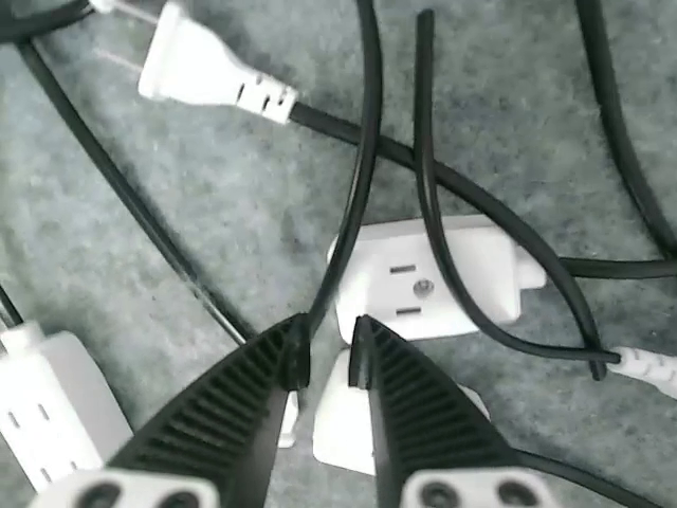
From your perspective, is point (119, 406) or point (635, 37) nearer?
point (635, 37)

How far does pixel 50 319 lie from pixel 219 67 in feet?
0.34

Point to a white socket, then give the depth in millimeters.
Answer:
(424, 282), 129 millimeters

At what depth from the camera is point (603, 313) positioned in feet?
0.48

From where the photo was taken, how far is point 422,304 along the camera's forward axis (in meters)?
0.13

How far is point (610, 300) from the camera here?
0.473 ft

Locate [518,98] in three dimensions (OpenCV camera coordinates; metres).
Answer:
(0.046, -0.042, 0.129)

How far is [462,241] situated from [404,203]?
2.5 centimetres

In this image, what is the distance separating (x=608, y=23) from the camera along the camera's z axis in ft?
0.40

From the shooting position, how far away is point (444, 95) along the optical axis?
13.0cm

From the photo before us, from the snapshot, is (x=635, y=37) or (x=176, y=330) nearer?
(x=635, y=37)

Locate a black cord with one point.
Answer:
(360, 159)

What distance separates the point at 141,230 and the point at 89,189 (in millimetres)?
19

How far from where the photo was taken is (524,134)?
0.13 m

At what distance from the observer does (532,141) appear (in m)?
0.13

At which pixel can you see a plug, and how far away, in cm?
(205, 70), 12.4 cm

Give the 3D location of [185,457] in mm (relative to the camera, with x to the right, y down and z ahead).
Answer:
(-27, 34, 79)

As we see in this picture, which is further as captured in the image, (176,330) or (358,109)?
(176,330)

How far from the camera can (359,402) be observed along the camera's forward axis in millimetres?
134
